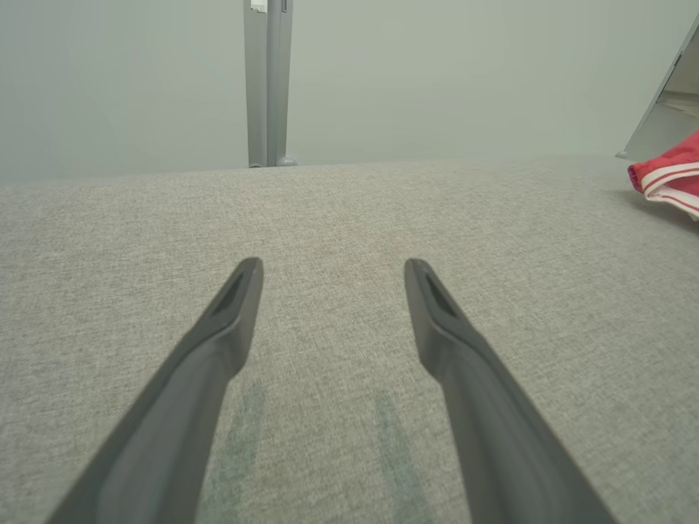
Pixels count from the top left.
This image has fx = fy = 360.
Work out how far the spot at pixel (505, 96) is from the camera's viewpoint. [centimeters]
72 cm.
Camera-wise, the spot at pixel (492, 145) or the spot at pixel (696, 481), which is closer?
The spot at pixel (696, 481).
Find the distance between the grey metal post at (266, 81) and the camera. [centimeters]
53 cm.
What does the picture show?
A gripper's two grey fingers reach over a grey fabric-like surface, with a metal post and pale panels behind and a red and white cloth at the right edge.
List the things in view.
Two gripper fingers, a grey textured surface, a metal post, pale panels, and part of a red cloth with white trim.
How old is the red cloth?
Can't tell from the photo.
